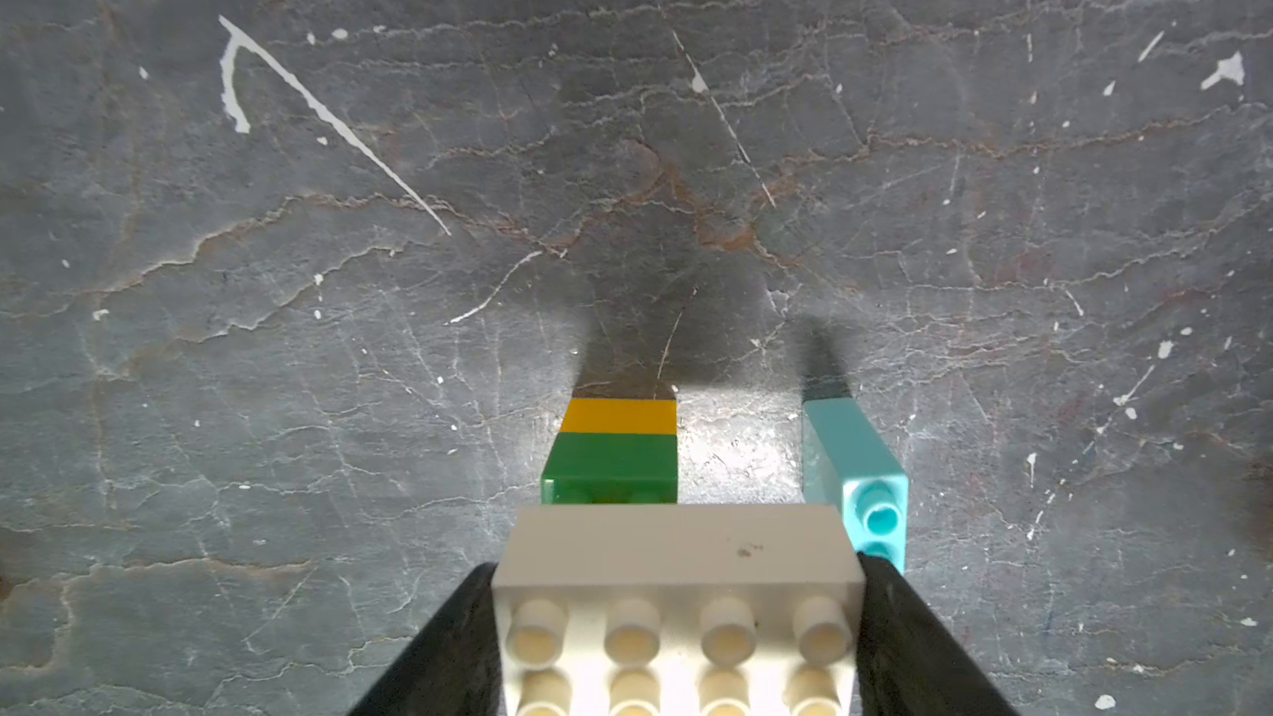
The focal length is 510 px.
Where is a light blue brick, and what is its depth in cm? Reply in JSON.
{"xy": [860, 481], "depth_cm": 11.9}
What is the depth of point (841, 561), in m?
0.09
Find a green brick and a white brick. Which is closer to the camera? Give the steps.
Green brick: pixel (613, 474), depth ≈ 11.9 cm
White brick: pixel (678, 608), depth ≈ 8.5 cm
Depths: 8.5 < 11.9
Answer: white brick
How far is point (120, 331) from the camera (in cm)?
14.5
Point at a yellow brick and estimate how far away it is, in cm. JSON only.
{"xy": [620, 415], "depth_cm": 14.3}
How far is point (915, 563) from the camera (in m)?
0.17
